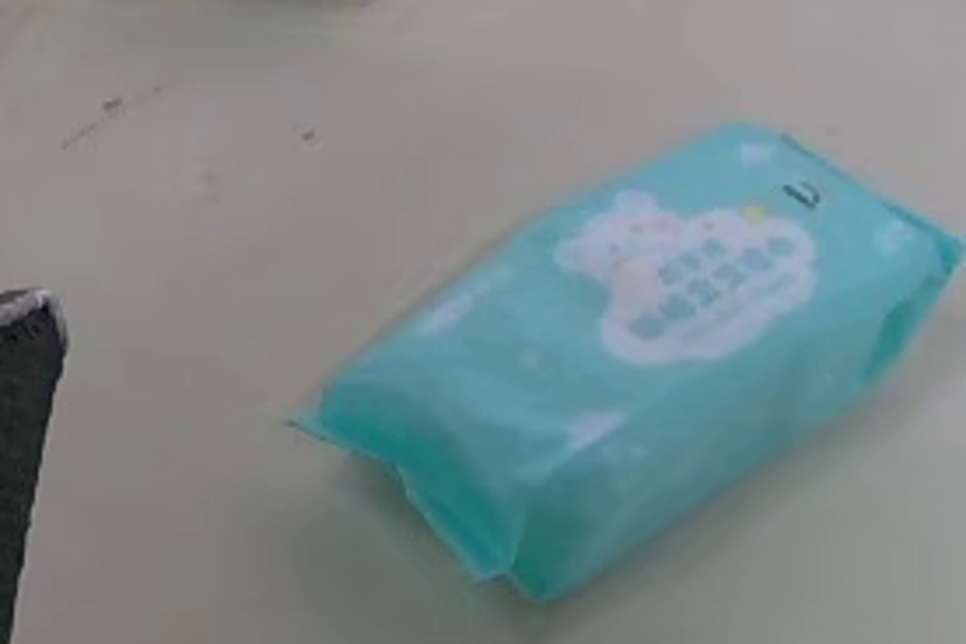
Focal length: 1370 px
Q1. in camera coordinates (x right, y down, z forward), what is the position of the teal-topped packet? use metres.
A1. (0.049, 0.006, 0.206)

